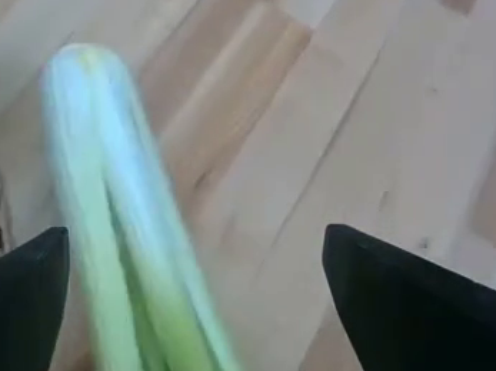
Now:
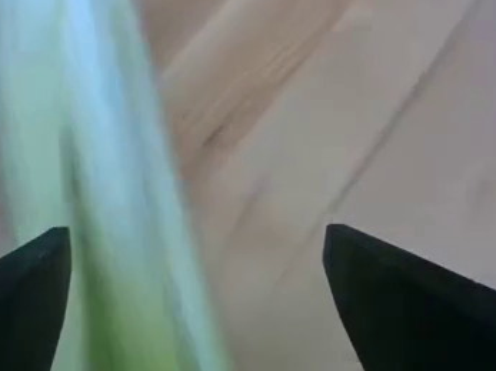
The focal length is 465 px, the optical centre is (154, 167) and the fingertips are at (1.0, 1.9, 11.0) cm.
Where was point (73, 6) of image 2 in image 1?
[103, 104]
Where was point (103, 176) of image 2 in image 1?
[134, 215]
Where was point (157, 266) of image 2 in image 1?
[175, 271]
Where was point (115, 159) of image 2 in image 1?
[140, 203]
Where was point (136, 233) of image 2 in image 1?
[160, 250]
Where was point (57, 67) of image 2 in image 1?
[98, 147]
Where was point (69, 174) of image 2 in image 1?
[112, 215]
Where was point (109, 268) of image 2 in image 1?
[144, 277]
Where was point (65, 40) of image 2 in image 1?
[100, 128]
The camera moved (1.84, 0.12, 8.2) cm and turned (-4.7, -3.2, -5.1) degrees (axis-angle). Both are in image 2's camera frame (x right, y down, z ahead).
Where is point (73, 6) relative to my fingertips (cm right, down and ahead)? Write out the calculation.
In image 1: (103, 104)
Lens distortion: small
With the camera's turn undone = (103, 104) rotated by (4.7, 3.2, 5.1) degrees = (136, 62)
Parallax in x = 136 − 73 = 63 px
Pixels from centre = 136 − 154 = -18 px
Depth = (focal length × move right − pixels from centre × move ahead) / parallax = (465 × 1.84 − (-18) × 8.2) / 63 = (855.6 − (-147.6)) / 63 = 1003.2 / 63 = 15.9 cm
Right of the camera = (x − centre x) × depth / focal length = (73 − 154) × 15.9 / 465 = -2.8 cm
Down from the camera = (y − centre y) × depth / focal length = (6 − 167) × 15.9 / 465 = -5.5 cm
From the fingertips = (right, down, depth) − fingertips = (-2.8, -5.5, 15.9) − (1.0, 1.9, 11.0) = (-3.8, -7.4, 4.9) cm
Between the fingers? no
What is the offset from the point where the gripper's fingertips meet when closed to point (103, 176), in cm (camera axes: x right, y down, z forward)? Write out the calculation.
In image 1: (134, 215)
Lens distortion: small
With the camera's turn undone = (134, 215) rotated by (4.7, 3.2, 5.1) degrees = (158, 176)
Parallax in x = 158 − 103 = 55 px
Pixels from centre = 158 − 154 = 4 px
Depth = (focal length × move right − pixels from centre × move ahead) / parallax = (465 × 1.84 − 4 × 8.2) / 55 = (855.6 − 32.8) / 55 = 822.8 / 55 = 15.0 cm
Right of the camera = (x − centre x) × depth / focal length = (103 − 154) × 15.0 / 465 = -1.6 cm
Down from the camera = (y − centre y) × depth / focal length = (176 − 167) × 15.0 / 465 = 0.3 cm
From the fingertips = (right, down, depth) − fingertips = (-1.6, 0.3, 15.0) − (1.0, 1.9, 11.0) = (-2.6, -1.6, 4.0) cm
Between the fingers? no
